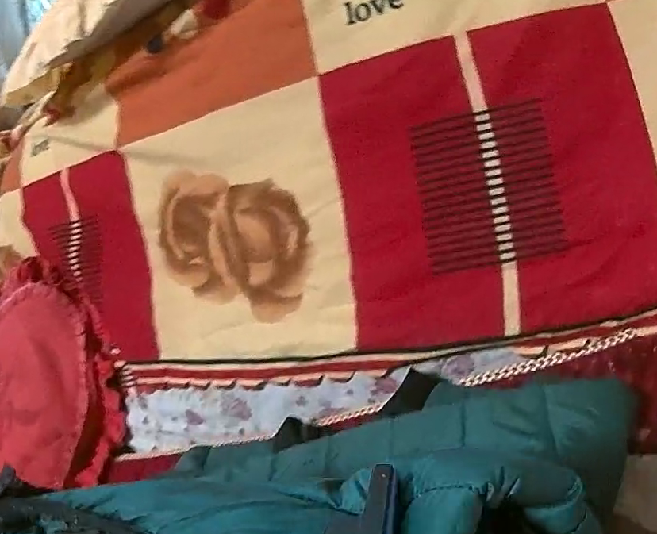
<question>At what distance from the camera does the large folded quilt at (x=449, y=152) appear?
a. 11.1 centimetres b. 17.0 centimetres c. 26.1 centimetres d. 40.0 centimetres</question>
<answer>d</answer>
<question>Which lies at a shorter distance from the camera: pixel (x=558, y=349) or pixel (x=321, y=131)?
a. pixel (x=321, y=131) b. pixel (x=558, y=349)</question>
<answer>b</answer>
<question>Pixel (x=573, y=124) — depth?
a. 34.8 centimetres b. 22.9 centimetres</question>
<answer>a</answer>
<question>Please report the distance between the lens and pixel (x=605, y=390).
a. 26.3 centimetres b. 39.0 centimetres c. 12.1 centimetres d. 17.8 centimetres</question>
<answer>a</answer>
